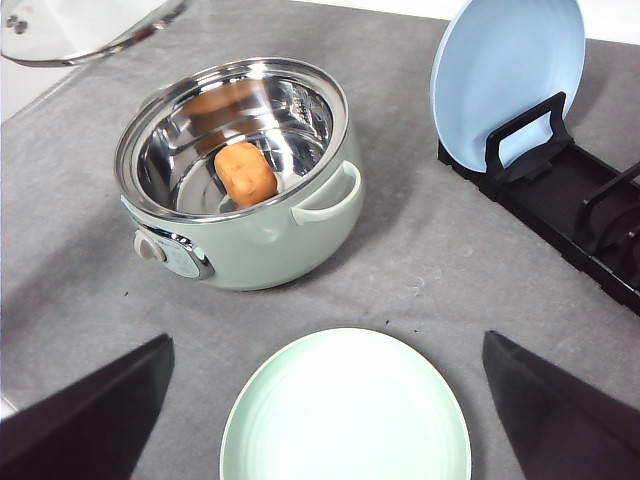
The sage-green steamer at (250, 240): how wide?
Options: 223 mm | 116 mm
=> 223 mm
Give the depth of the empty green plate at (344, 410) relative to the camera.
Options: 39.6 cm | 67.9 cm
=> 39.6 cm
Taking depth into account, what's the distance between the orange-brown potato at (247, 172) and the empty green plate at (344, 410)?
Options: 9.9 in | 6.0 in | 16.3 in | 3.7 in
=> 9.9 in
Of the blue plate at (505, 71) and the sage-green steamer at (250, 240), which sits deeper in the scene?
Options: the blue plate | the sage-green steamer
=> the blue plate
